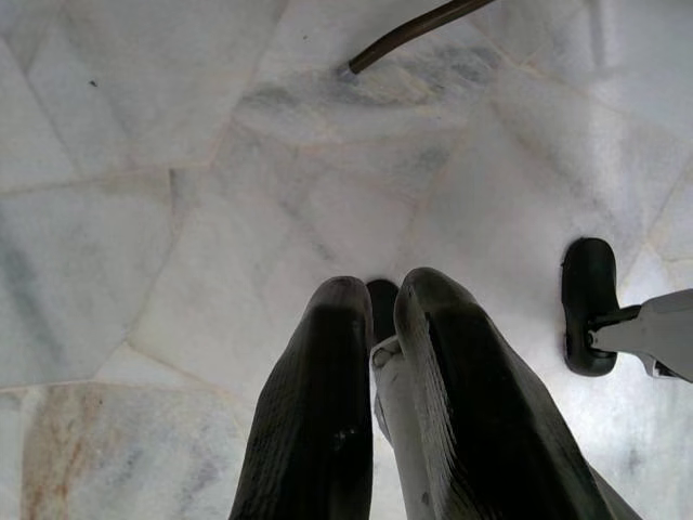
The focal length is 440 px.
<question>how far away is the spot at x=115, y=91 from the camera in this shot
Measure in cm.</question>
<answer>Roughly 69.1 centimetres</answer>
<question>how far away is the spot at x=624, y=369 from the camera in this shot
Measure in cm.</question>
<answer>Roughly 63.2 centimetres</answer>
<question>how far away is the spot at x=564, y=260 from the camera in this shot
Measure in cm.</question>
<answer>Roughly 64.2 centimetres</answer>
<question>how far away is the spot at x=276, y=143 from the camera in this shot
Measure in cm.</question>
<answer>Roughly 67.3 centimetres</answer>
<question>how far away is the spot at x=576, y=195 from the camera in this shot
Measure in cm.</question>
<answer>Roughly 64.2 centimetres</answer>
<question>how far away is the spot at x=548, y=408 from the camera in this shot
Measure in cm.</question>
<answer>Roughly 6.5 centimetres</answer>
